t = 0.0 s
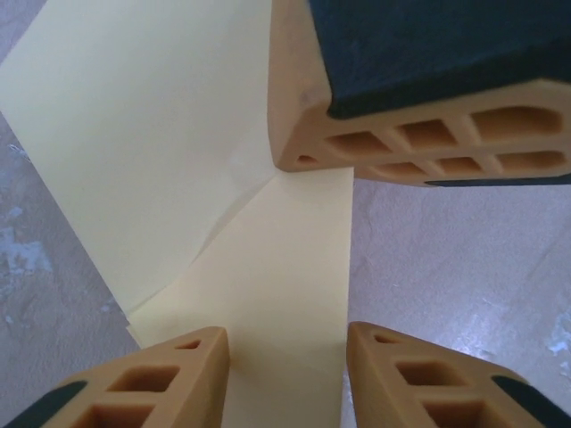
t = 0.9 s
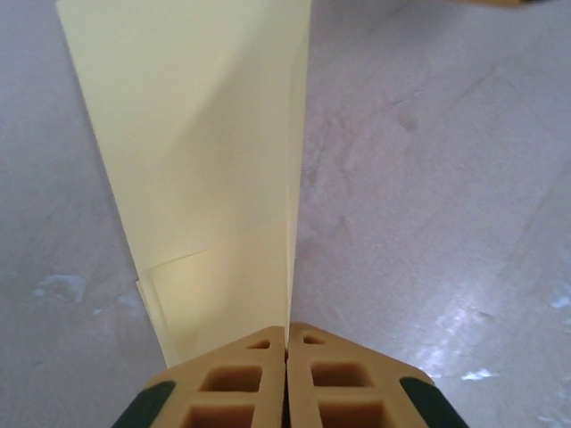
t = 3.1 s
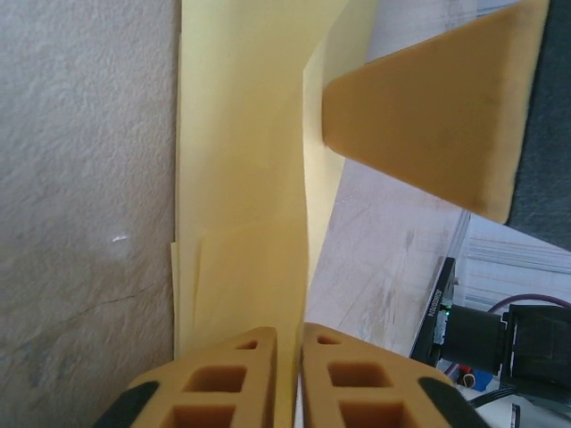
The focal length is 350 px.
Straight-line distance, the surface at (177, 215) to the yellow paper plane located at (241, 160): 2.5 cm.
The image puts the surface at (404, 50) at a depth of 6.2 cm.
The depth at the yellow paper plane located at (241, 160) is 9.6 cm.
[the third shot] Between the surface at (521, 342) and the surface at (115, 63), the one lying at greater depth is the surface at (521, 342).
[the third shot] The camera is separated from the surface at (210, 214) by 8.9 cm.
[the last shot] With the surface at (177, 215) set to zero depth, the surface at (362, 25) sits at 7.2 cm.
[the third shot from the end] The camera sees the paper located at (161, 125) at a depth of 14.2 cm.
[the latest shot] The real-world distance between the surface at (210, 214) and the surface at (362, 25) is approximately 12.0 cm.
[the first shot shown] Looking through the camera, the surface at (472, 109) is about 4.2 cm away.
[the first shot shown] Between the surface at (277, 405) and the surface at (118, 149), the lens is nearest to the surface at (277, 405).
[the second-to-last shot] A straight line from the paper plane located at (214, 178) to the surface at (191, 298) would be 4.0 cm long.
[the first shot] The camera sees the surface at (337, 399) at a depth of 9.9 cm.
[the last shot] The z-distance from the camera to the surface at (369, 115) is 7.2 cm.
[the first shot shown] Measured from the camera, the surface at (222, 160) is 13.4 cm away.
